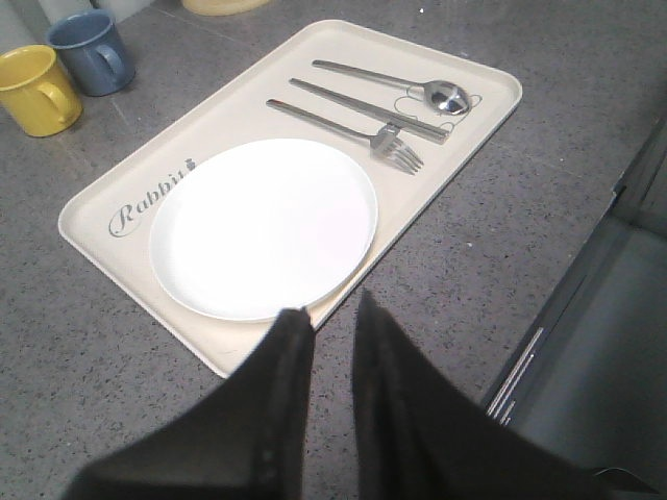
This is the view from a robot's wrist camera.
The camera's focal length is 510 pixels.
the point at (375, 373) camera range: 0.097 meters
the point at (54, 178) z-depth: 0.505 meters
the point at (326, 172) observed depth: 0.444 meters
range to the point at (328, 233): 0.406 meters
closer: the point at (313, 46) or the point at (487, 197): the point at (487, 197)
